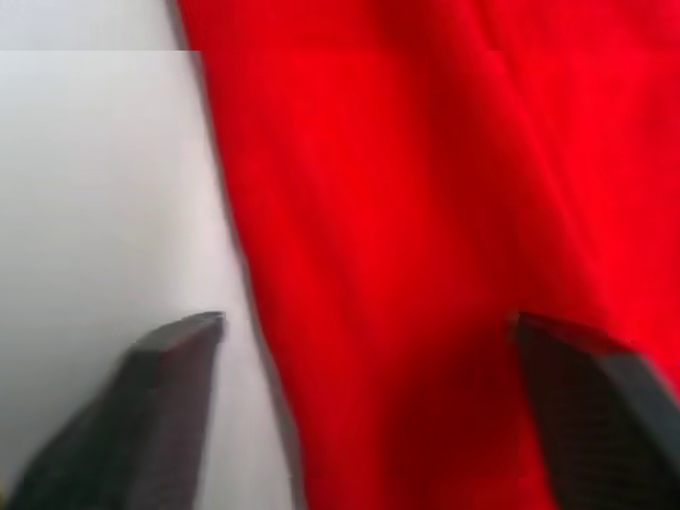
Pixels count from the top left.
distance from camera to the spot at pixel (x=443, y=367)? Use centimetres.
10.1 cm
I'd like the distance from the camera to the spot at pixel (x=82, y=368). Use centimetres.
9.0 cm
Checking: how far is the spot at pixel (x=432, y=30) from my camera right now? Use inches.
4.6 in
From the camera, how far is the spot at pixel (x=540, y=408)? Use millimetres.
86 mm
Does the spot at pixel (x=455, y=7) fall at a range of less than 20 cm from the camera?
Yep
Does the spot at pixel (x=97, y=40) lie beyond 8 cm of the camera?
Yep
